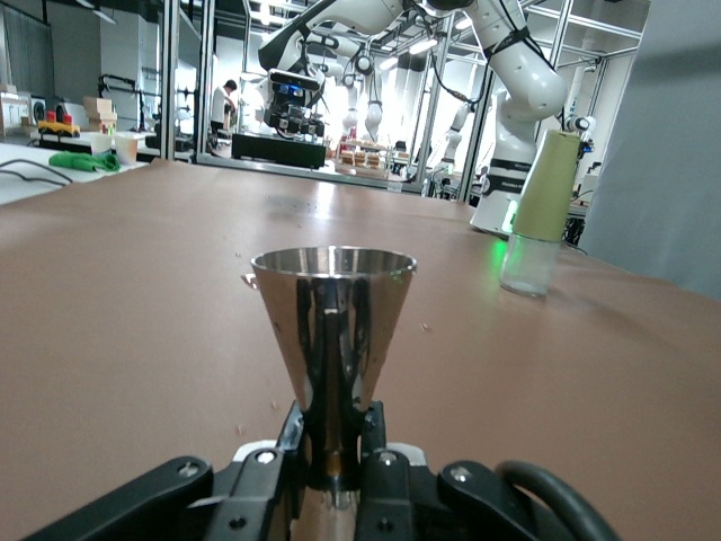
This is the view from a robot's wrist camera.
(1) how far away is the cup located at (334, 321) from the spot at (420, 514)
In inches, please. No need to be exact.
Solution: about 2 in
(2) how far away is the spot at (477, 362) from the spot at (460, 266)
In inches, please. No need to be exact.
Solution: about 14 in
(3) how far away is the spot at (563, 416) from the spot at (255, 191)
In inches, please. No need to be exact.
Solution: about 42 in
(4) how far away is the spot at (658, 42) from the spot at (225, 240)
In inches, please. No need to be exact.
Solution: about 74 in
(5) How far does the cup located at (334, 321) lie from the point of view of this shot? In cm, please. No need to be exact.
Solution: about 10 cm
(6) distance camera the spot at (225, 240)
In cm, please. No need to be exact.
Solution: about 68 cm
